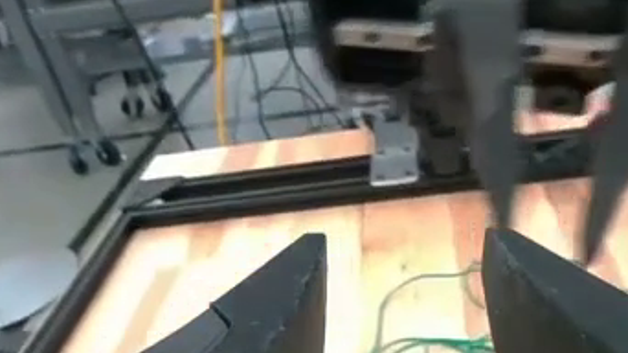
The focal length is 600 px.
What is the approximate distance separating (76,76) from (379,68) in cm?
251.4

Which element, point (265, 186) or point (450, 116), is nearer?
point (450, 116)

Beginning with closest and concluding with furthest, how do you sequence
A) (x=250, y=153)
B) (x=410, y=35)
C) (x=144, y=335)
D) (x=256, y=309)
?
(x=256, y=309)
(x=410, y=35)
(x=144, y=335)
(x=250, y=153)

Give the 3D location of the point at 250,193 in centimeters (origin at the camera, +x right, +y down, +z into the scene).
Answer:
(-7.1, 1.9, 69.1)

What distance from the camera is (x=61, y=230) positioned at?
7.359ft

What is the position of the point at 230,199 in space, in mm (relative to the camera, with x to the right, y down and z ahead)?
(-94, 26, 693)

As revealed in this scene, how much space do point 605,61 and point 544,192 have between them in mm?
429

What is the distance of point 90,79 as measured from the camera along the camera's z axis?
263.3cm

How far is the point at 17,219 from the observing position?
2384 millimetres

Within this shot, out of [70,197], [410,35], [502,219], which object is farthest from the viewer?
[70,197]

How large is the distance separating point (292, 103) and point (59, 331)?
7.046ft

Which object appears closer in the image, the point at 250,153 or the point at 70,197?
the point at 250,153

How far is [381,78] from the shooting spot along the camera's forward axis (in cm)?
24.1

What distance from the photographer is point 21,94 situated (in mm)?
3754

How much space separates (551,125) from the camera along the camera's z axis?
70.1cm

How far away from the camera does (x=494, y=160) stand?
169mm

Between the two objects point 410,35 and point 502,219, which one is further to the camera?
point 410,35

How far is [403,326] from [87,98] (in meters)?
2.379

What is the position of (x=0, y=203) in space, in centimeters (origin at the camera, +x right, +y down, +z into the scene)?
(-128.4, 10.6, 254.2)

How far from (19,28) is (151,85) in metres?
0.755

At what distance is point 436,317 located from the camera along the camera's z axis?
48.8 centimetres

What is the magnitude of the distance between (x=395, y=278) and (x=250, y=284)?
18.55 inches

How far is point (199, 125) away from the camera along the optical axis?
9.111ft
